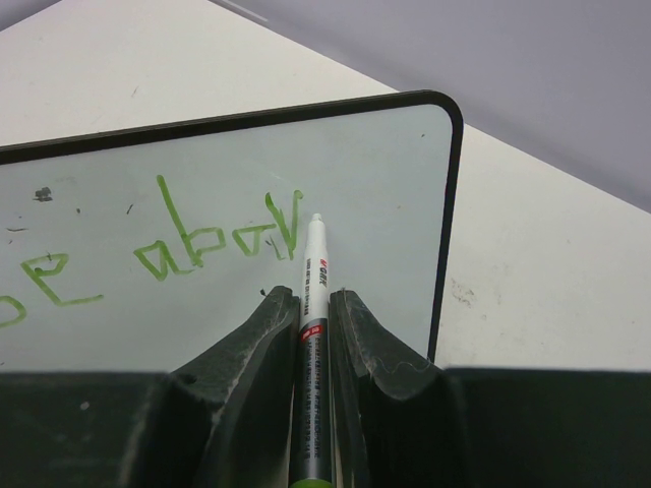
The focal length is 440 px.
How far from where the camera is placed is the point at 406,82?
540mm

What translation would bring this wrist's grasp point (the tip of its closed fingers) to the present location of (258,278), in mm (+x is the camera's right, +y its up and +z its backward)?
(-28, 1, -65)

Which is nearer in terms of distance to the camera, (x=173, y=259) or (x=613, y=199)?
(x=173, y=259)

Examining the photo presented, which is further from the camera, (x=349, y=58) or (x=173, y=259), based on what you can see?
(x=349, y=58)

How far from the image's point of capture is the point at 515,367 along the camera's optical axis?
350mm

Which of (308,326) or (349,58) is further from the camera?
(349,58)

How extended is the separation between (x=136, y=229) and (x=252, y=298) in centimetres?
6.6

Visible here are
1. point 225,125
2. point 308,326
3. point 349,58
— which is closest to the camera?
point 308,326

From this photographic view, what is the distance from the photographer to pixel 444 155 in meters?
0.204

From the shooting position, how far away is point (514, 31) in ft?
1.426

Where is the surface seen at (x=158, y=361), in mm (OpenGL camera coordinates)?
(-85, -60, -223)

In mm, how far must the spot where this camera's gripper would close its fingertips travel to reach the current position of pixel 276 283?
73

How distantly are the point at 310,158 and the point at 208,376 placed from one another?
13.1 centimetres

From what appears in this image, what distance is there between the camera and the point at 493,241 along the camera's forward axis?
0.414 m

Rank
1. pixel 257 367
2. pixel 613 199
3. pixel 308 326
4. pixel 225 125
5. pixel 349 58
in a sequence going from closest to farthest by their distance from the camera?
pixel 257 367 < pixel 308 326 < pixel 225 125 < pixel 613 199 < pixel 349 58

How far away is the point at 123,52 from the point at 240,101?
0.513 feet

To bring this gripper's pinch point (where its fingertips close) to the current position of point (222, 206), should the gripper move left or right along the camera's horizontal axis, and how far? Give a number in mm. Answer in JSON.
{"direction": "left", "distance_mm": 40}

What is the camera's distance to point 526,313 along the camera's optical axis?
37.7 cm

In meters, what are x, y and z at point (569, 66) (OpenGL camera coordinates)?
(0.239, 0.174, -0.429)

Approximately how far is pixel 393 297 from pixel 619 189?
387 mm

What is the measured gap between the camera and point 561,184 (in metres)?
0.463

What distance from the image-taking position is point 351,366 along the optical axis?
81 millimetres

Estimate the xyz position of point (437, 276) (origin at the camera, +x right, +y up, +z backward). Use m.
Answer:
(0.060, -0.017, -0.236)

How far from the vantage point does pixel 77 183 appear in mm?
166

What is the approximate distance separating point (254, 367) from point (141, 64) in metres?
0.510

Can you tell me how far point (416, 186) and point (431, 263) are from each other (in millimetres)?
46

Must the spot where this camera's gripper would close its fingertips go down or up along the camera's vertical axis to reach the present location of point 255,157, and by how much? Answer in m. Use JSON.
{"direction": "up", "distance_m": 0.054}
